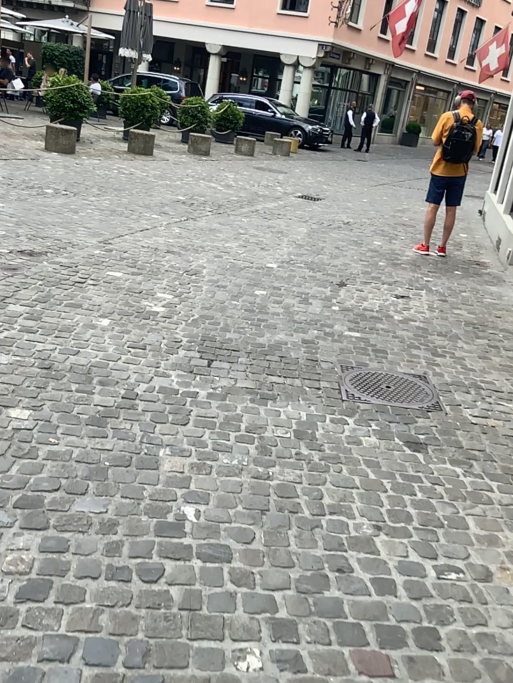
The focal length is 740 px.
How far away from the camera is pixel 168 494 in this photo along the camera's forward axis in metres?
2.55

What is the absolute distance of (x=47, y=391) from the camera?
325cm

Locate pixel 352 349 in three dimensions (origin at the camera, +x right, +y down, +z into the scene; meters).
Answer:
(0.57, 0.05, 4.38)

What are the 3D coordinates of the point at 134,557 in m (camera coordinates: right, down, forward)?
(-0.36, 0.64, 2.19)

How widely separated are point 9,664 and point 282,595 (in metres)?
0.75

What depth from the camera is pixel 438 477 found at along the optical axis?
2.95 m

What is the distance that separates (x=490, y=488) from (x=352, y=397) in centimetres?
92

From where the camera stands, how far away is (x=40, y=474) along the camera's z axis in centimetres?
257

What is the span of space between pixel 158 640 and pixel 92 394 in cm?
157

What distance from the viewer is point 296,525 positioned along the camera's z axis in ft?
8.11

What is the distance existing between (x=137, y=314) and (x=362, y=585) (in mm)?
2620

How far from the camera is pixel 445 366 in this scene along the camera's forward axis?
4.34 metres

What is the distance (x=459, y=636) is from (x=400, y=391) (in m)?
1.91

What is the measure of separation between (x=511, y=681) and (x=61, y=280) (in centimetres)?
382

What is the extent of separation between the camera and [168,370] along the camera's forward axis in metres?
3.68

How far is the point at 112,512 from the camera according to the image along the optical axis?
240 centimetres

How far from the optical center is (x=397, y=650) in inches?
76.8

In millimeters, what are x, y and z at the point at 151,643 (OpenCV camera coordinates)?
(-262, 753, 1856)
